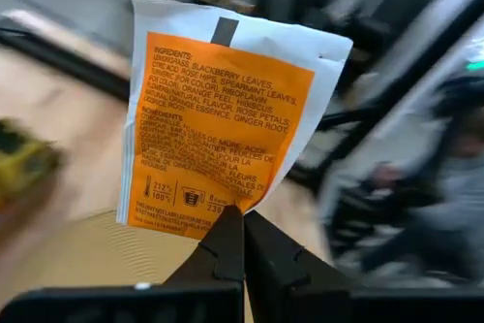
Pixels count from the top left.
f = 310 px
1. Ignore everything else; how wide is the white packet?
a: 0.030 m b: 0.044 m c: 0.063 m d: 0.091 m
c
2. Tell me how far into the scene the white packet sits, measured from the camera.
a: 0.163 m b: 0.103 m
b
